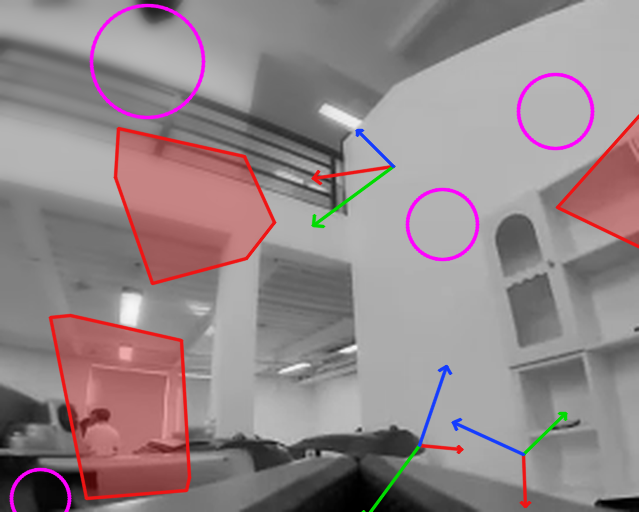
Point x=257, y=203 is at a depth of 2.39 m.
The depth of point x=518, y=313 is 1.13 m.
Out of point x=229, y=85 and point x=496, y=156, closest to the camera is point x=496, y=156.
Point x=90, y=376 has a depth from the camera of 5.19 m.
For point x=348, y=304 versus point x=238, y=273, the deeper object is point x=348, y=304.
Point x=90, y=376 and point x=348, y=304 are 4.58 m apart.
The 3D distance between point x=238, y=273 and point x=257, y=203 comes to 0.53 m.
